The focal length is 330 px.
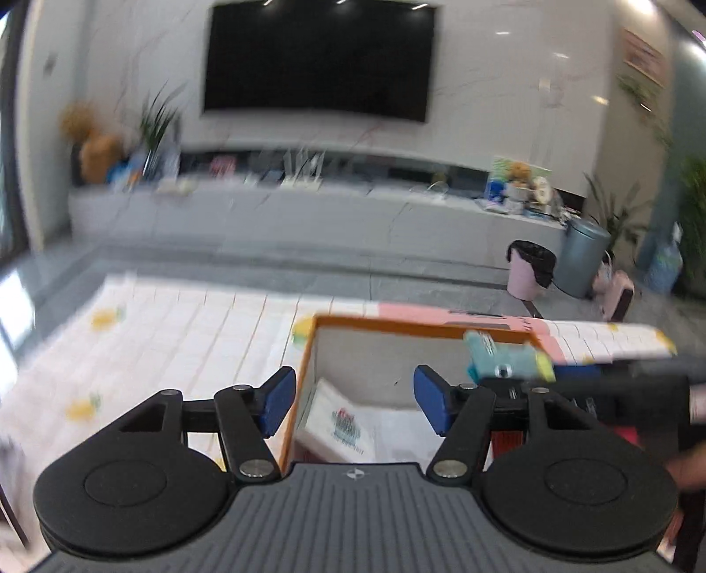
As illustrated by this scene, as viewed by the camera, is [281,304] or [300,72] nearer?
[281,304]

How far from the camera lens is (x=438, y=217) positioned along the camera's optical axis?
155.3 cm

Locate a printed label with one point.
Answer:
[340, 426]

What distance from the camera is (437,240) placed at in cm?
161.3

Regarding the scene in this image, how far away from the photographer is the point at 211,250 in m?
1.547

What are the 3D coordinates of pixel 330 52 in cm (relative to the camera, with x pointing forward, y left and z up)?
(128.1, 12.1, 116.6)

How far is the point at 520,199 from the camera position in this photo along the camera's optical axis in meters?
1.591

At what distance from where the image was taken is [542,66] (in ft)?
4.219

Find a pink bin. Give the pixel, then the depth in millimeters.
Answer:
(527, 271), 1308 millimeters

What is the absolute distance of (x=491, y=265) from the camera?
1662 millimetres

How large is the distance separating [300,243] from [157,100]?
127.2 centimetres

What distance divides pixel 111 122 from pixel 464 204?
2.229 m

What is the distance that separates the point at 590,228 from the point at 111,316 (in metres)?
1.879

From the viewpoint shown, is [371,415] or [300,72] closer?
[371,415]

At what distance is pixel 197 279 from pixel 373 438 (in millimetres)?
1242

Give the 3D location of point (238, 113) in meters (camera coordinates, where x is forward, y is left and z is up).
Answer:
(1.519, 0.633, 0.980)

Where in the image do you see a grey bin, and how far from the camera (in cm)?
(583, 258), 140.2 cm

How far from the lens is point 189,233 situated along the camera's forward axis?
63.78 inches

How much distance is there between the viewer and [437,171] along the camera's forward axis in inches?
66.10

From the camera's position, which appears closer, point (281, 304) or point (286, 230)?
point (281, 304)
